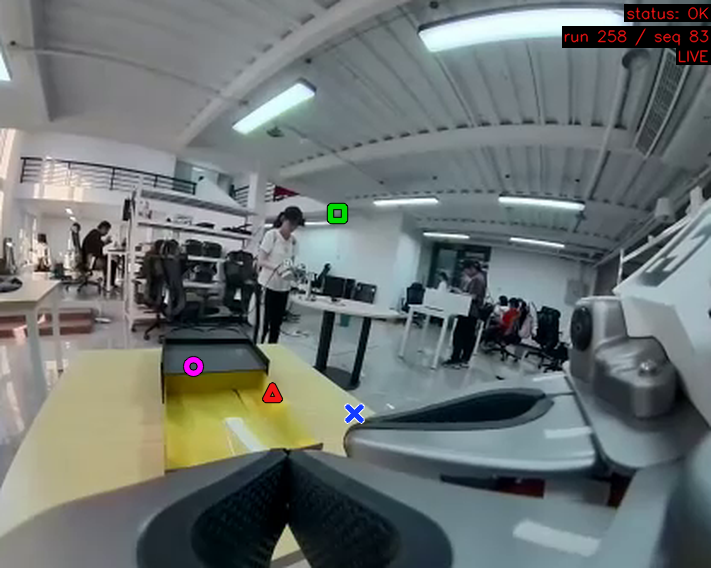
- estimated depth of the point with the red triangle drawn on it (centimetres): 67
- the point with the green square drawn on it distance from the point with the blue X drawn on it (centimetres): 931
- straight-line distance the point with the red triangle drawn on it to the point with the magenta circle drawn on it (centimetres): 26
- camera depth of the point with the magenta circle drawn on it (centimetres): 64
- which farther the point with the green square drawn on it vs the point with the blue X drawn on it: point with the green square drawn on it
